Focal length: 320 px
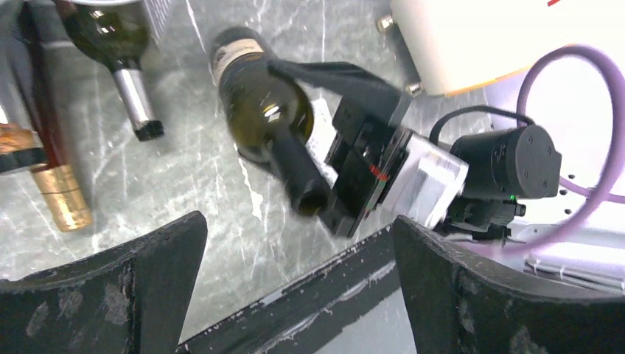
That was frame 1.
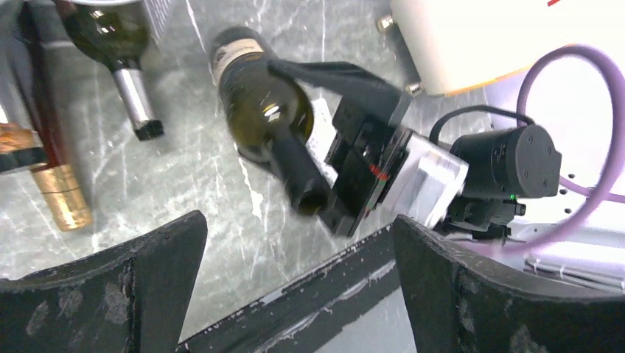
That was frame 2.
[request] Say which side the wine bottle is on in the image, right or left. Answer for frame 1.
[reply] Left.
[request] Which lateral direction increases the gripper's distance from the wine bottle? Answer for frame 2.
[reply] Right.
